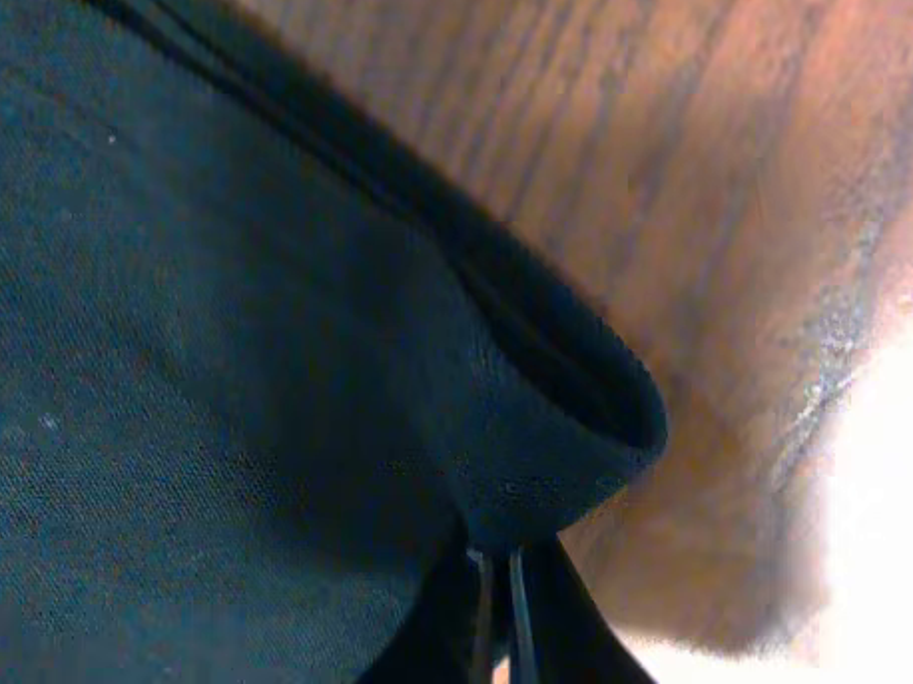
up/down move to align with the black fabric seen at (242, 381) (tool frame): up 2.0 cm
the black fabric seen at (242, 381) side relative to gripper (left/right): left
